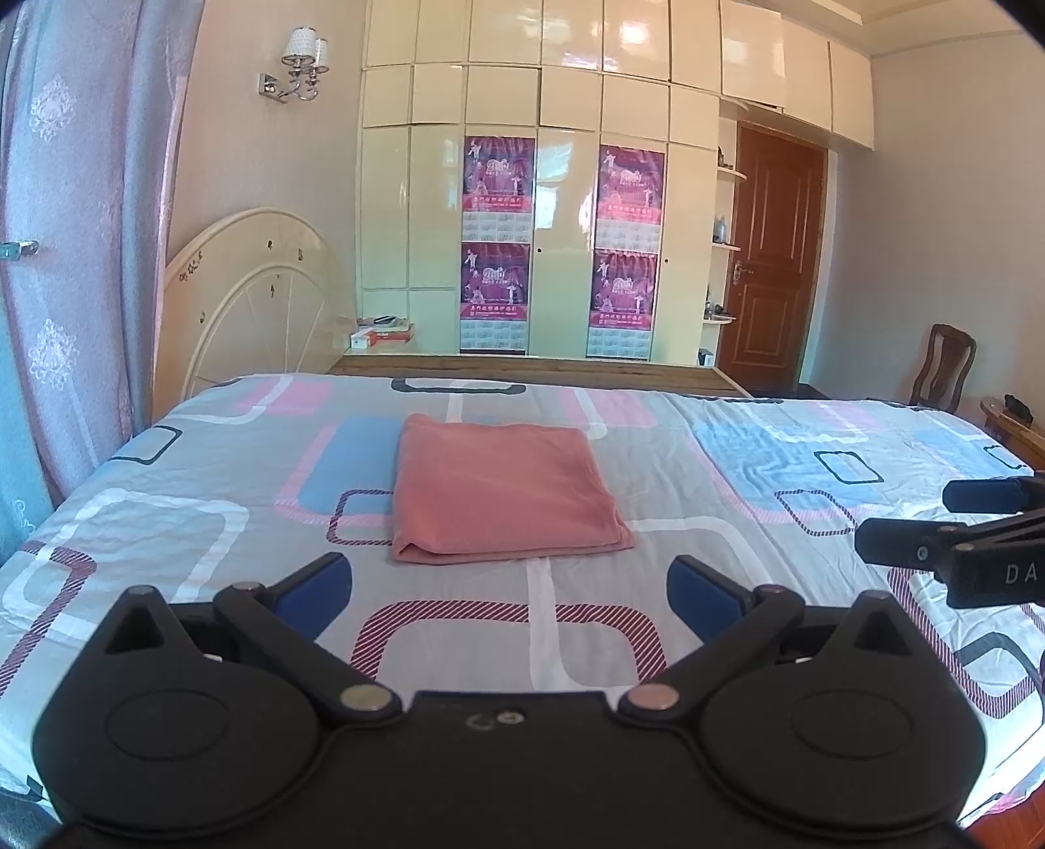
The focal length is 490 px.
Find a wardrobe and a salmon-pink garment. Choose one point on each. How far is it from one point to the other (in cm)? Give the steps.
Wardrobe: at (562, 229), depth ~ 251.8 cm
Salmon-pink garment: at (503, 490), depth ~ 56.5 cm
Offset in the image plane ~ 127.5 cm
Depth offset = 251.8 - 56.5 = 195.3 cm
Distance = sqrt(offset in the image plane**2 + depth offset**2) = sqrt(127.5**2 + 195.3**2) = 233.2 cm
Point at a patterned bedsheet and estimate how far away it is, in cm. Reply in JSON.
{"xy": [196, 523], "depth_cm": 46.1}
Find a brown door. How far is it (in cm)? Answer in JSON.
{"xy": [771, 262], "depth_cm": 302.8}
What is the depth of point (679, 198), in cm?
244.7
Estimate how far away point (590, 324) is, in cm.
275.7
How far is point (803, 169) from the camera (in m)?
2.690
